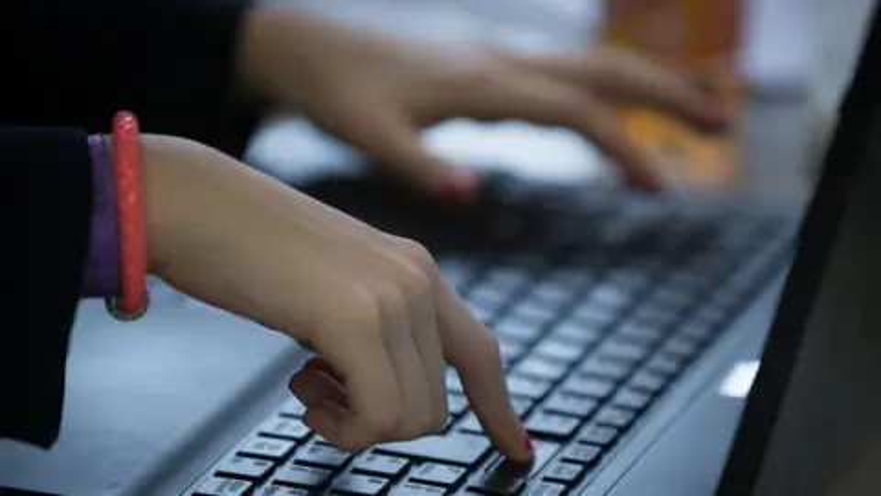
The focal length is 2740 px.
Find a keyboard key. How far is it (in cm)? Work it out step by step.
Location: (441, 449)
Edge pixels: (377, 449), (489, 449)
Apparent size = 489 - 377 = 112 px
Physical size ≈ 3.4 cm
Distance = focal length · physical size / apparent size = 2740 · 3.4 / 112 = 83.2 cm
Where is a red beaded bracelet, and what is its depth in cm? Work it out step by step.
Location: (129, 221)
Edge pixels: (127, 112), (131, 318)
Apparent size = √((131 - 127)² + (318 - 112)²) = 206 px
Physical size ≈ 6.1 cm
Distance = focal length · physical size / apparent size = 2740 · 6.1 / 206 = 81.1 cm
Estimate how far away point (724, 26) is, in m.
1.244
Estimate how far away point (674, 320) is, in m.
0.979
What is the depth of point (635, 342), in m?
0.954
